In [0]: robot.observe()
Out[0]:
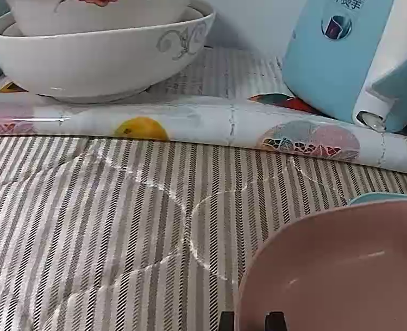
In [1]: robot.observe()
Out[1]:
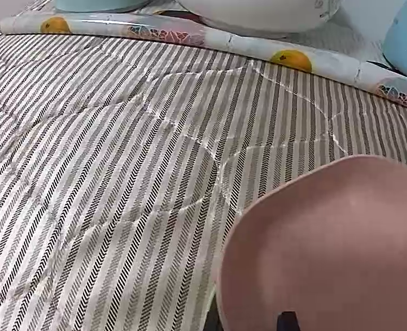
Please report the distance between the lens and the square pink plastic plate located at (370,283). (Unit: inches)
5.4in or so.
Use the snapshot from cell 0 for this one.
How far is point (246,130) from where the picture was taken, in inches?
Roughly 9.3in.
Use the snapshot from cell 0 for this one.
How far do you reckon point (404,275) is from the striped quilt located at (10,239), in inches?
Roughly 8.9in in a straight line.
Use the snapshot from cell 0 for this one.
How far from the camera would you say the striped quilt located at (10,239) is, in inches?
Estimated at 7.0in.
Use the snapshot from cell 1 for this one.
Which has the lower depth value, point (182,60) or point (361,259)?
Point (361,259).
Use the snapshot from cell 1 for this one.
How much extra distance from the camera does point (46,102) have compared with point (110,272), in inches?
I'd say 3.5in.
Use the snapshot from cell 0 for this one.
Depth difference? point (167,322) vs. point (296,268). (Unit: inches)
0.8in.
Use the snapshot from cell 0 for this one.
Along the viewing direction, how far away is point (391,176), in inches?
I'd estimate 10.2in.
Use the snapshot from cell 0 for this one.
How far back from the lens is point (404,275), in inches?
It's about 5.5in away.
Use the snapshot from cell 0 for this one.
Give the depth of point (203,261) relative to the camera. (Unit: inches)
7.2in or so.
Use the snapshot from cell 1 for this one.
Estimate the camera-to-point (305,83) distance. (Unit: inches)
11.6in or so.
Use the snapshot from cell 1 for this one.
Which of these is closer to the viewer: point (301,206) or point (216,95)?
Point (301,206), by the look of it.
